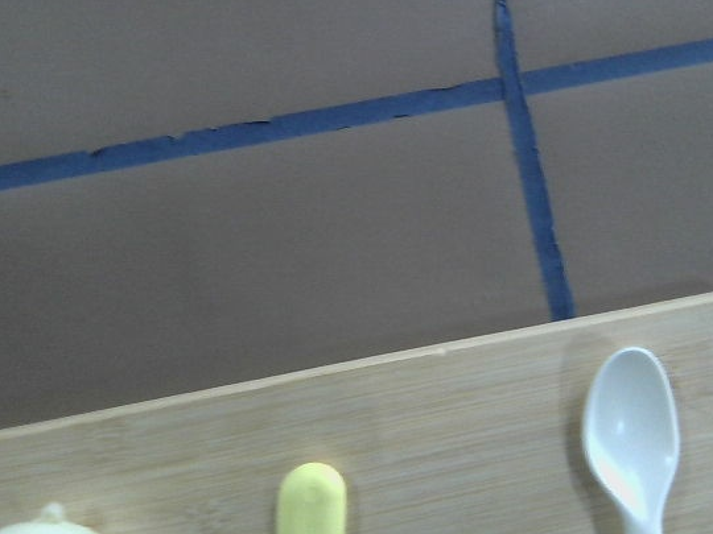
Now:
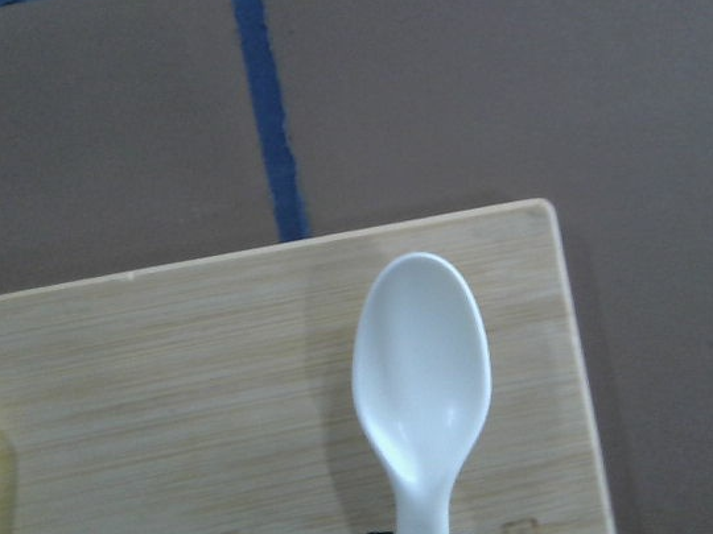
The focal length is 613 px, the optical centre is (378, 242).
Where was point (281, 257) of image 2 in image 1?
[566, 336]
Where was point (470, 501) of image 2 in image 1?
[705, 527]
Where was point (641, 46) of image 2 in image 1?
out of view
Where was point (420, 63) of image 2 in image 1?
[651, 183]
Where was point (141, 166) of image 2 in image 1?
[443, 258]
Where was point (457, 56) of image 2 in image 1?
[679, 177]
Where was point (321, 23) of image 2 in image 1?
[577, 149]
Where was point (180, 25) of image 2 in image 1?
[470, 148]
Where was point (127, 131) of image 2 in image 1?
[431, 230]
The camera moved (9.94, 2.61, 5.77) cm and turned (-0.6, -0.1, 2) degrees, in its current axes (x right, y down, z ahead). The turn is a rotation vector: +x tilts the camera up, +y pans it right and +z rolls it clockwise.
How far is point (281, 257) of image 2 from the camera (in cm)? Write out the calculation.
In image 1: (566, 336)
Lens distortion: small
With the camera's turn undone = (566, 336) rotated by (0.6, 0.1, -2) degrees = (570, 323)
Shift in x = 570 - 281 = 289 px
Pixels from centre = 570 - 378 = 192 px
Depth = (focal length * move right - pixels from centre * move ahead) / shift = (613 * 9.94 - 192 * 5.77) / 289 = (6093.22 - 1107.84) / 289 = 4985.38 / 289 = 17.3 cm
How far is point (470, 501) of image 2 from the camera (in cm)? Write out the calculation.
In image 1: (705, 527)
Lens distortion: small
With the camera's turn undone = (705, 527) rotated by (0.6, 0.1, -2) degrees = (714, 508)
Shift in x = 714 - 470 = 244 px
Pixels from centre = 714 - 378 = 336 px
Depth = (focal length * move right - pixels from centre * move ahead) / shift = (613 * 9.94 - 336 * 5.77) / 244 = (6093.22 - 1938.72) / 244 = 4154.5 / 244 = 17.0 cm
